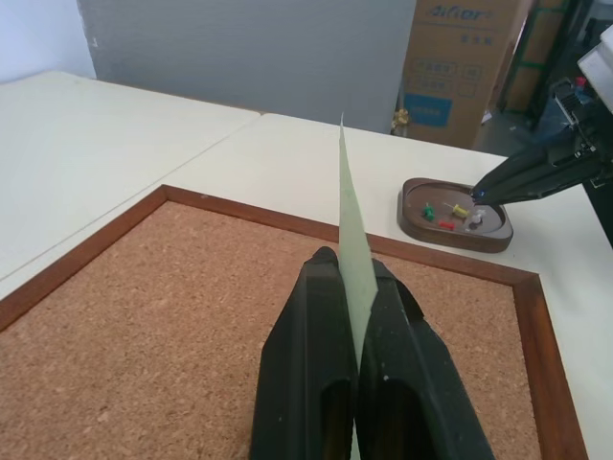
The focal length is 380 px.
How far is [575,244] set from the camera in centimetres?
30.1

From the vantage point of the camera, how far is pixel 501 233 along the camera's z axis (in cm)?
29.1

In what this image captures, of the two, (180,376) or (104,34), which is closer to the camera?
(180,376)

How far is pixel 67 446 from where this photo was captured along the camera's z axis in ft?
0.48

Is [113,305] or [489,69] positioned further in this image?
[489,69]

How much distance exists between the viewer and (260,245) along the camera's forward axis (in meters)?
0.26

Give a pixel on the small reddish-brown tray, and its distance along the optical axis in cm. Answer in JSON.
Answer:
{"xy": [449, 235], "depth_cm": 28.5}

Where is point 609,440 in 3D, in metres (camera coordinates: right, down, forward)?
(0.139, 0.095, 0.171)

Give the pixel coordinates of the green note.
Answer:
(351, 215)

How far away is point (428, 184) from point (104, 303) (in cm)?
28.1

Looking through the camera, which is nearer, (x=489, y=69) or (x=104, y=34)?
(x=104, y=34)

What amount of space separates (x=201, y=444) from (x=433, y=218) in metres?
0.23

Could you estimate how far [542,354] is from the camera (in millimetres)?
200

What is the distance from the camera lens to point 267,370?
0.207 ft

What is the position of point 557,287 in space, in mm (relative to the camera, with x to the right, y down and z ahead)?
(173, 38, 255)

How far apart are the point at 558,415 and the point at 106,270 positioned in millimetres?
255

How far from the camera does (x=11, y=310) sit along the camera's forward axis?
198 millimetres

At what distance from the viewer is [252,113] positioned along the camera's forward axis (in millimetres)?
514

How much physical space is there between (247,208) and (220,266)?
0.224 feet
